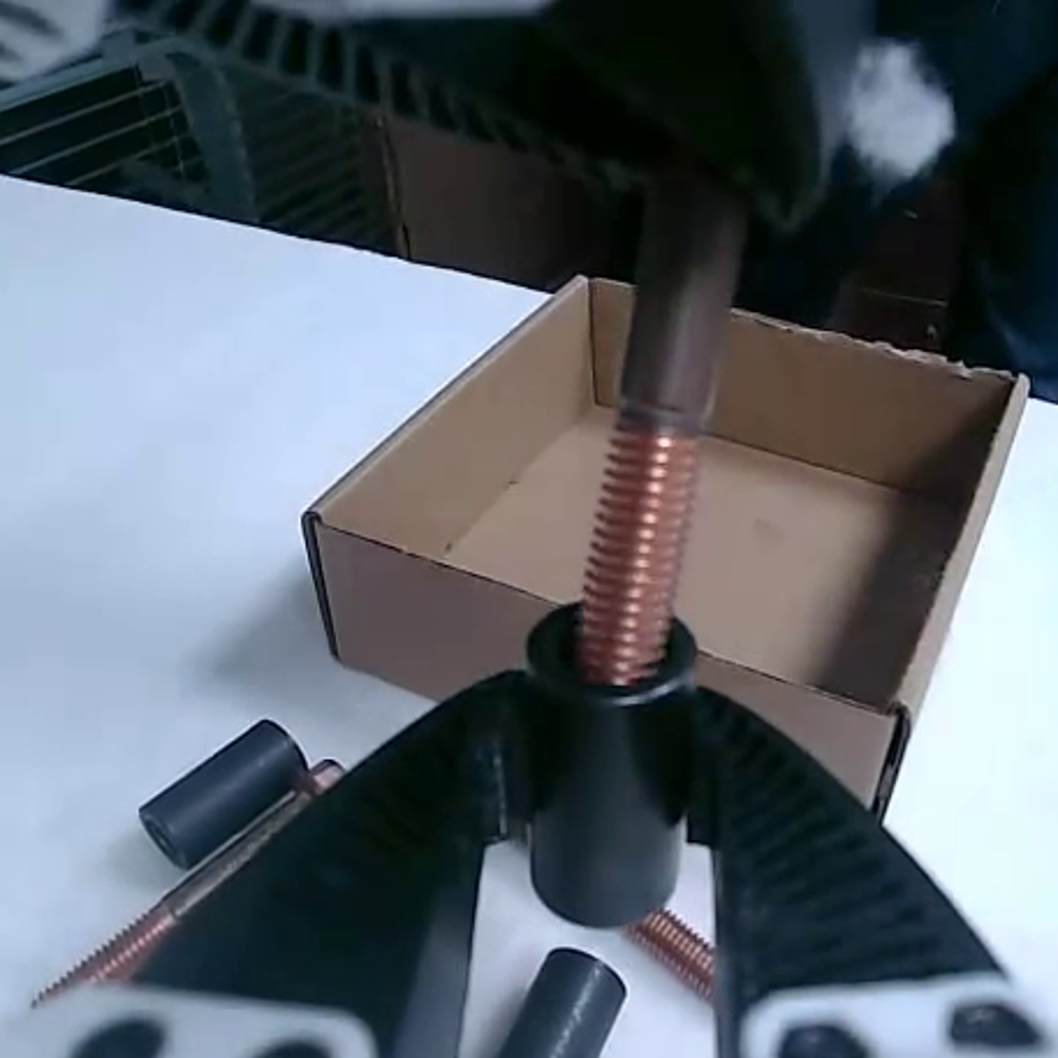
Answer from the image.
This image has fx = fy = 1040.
Estimate the actual length of the copper bolt seen at <644, 545>. 56 millimeters.
Does the cardboard box seen at <436, 626> or the white table seen at <89, 394> sit farther from the camera? The white table.
What depth would a depth sensor at the camera report for the copper bolt seen at <644, 545>? 117 millimeters.
